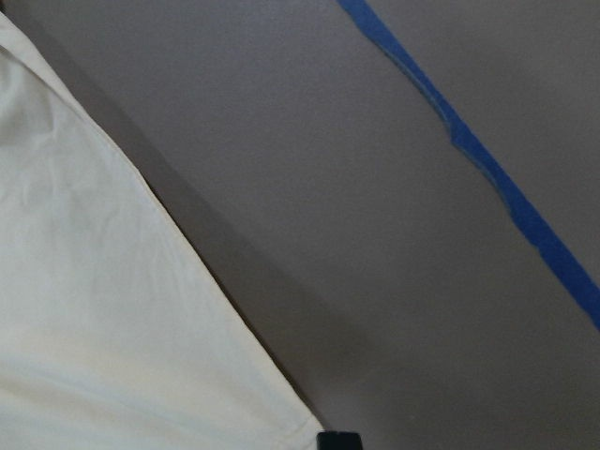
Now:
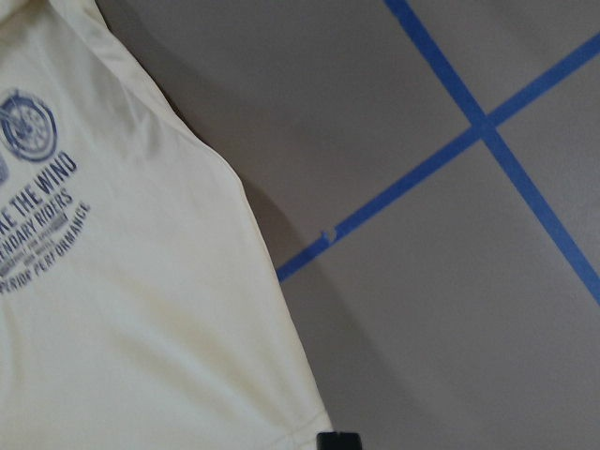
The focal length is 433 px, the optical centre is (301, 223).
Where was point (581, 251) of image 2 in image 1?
out of view
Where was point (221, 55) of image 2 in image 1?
[260, 231]
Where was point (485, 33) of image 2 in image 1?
out of view
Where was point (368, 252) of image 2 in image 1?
out of view
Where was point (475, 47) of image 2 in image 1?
out of view
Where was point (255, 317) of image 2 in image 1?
out of view
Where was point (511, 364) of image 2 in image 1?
out of view
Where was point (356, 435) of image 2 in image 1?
on the gripper
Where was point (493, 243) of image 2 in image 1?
out of view
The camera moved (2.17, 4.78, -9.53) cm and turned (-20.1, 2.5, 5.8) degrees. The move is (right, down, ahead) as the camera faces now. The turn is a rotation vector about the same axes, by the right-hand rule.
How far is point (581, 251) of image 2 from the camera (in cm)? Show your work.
Same point in image 1: out of view, so can't triangulate
Estimated depth: about 28.9 cm
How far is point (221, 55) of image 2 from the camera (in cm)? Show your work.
Same point in image 1: (260, 231)
Lens distortion: small
With the camera's turn undone = (260, 231) rotated by (20.1, -2.5, -5.8) degrees = (231, 79)
Disparity in y = 79 - 55 = 24 px
Pixels from centre = 79 - 223 = -144 px
Depth = (focal length * move down - pixels from centre * move ahead) / disparity = (433 * 4.78 - (-144) * (-9.53)) / 24 = (2069.74 - 1372.32) / 24 = 697.42 / 24 = 29.1 cm
